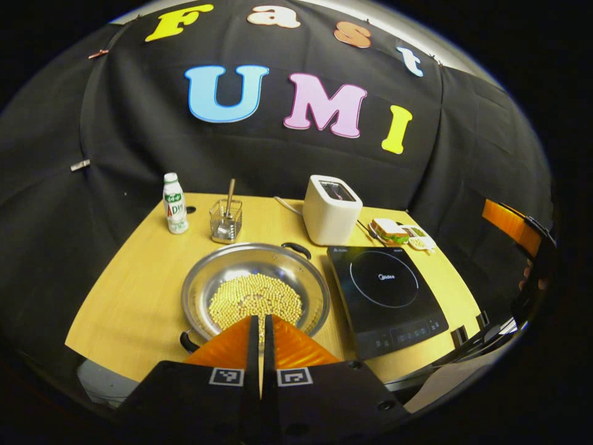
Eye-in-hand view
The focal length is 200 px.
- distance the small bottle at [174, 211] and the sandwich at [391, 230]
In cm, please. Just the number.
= 67.7
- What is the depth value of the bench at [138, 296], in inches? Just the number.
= 12.1
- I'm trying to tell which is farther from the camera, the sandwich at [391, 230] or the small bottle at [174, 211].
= sandwich
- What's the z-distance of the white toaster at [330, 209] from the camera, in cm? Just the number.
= 52.0
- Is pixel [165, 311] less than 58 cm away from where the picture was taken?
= yes
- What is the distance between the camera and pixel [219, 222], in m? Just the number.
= 0.512
